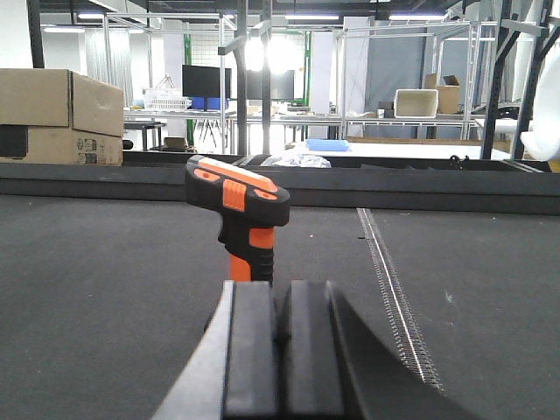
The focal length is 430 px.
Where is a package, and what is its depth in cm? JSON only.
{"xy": [61, 115], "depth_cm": 100.0}
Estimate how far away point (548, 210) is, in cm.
91.9
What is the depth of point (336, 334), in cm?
9.1
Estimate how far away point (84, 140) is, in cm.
107.2
